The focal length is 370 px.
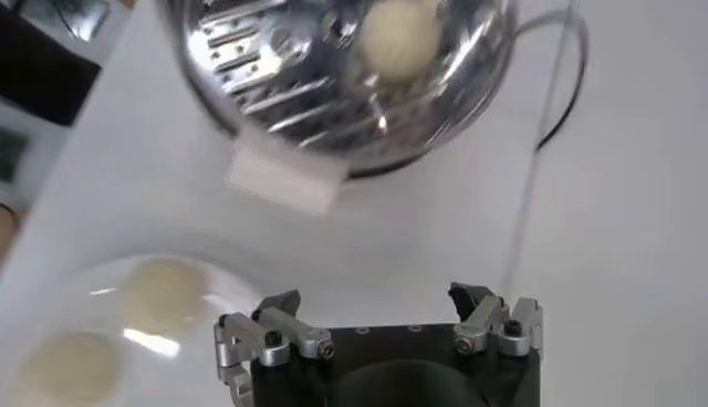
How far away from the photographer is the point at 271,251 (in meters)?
0.46

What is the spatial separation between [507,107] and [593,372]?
1.395 ft

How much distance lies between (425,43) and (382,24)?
1.65 inches

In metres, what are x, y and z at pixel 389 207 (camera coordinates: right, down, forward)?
(0.044, -0.001, 0.505)

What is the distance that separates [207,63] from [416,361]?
297mm

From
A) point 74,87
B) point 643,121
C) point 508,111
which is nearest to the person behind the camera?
point 508,111

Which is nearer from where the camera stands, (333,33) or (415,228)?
(333,33)

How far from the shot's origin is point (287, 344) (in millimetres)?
145

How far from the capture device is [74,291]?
0.39 m

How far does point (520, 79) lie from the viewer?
1.905 feet

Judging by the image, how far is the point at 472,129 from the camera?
551 mm

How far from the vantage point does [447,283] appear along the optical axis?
1.679 feet

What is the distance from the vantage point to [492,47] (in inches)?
11.98

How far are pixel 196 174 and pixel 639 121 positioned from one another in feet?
2.36

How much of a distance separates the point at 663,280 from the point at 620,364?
0.16 m

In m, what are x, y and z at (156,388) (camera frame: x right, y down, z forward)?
(-0.225, 0.202, 0.406)

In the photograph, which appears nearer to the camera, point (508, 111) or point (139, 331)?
point (139, 331)

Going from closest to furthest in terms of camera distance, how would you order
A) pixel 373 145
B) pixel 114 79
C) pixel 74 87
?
pixel 373 145 → pixel 114 79 → pixel 74 87

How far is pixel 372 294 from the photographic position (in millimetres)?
484

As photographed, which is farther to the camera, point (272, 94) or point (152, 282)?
point (152, 282)

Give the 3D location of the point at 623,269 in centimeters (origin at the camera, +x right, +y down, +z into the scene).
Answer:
(42.9, 9.9, 58.8)

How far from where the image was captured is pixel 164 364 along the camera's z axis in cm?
41.1

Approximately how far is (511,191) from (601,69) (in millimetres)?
290
